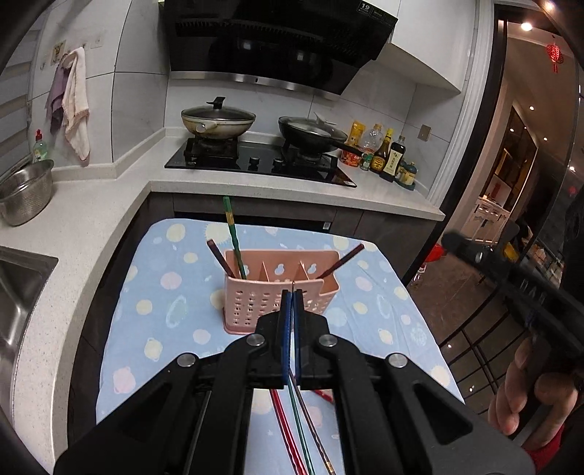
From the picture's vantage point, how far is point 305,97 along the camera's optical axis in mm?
1057

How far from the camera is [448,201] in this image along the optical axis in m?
0.995

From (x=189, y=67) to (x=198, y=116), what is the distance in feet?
1.265

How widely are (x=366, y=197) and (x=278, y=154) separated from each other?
1.550 feet

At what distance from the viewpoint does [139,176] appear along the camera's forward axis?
1.974ft

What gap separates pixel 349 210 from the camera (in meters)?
0.858

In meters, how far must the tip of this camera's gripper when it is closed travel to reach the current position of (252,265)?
0.227

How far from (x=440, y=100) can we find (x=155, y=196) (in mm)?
1499

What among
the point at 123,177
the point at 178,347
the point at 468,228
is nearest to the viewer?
the point at 178,347

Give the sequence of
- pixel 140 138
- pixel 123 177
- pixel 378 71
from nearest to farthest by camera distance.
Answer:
pixel 123 177 < pixel 140 138 < pixel 378 71

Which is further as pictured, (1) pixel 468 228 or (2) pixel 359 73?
(1) pixel 468 228

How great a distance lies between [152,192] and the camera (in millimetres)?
628

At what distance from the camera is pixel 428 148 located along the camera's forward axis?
41.84 inches

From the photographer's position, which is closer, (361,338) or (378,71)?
(361,338)

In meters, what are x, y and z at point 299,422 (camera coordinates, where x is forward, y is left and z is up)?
(0.252, -0.011, -0.278)

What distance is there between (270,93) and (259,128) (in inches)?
8.24

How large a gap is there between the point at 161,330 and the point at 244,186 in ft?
1.638

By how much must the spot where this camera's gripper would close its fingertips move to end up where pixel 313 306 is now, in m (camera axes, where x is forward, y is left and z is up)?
(0.238, -0.037, -0.083)

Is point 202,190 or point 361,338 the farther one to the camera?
point 202,190

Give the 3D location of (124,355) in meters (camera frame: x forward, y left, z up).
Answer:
(0.251, 0.274, -0.192)

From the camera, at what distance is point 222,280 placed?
0.444 meters

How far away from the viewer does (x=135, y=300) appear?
13.45 inches

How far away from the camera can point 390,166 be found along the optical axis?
1.109 m

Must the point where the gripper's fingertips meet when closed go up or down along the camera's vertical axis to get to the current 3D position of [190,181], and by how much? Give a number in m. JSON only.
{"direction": "up", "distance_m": 0.211}

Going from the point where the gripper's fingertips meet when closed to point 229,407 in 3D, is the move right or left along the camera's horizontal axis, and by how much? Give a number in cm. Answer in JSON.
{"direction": "left", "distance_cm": 1.7}

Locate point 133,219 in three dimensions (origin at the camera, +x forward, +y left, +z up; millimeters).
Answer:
(501, 433, 47)

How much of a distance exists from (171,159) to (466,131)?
1.357 metres
